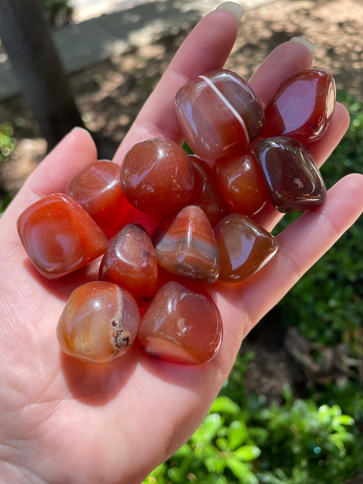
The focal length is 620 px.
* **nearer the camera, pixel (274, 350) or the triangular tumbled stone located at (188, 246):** the triangular tumbled stone located at (188, 246)
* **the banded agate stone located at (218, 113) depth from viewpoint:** 0.20 meters
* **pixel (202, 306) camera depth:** 0.19 meters
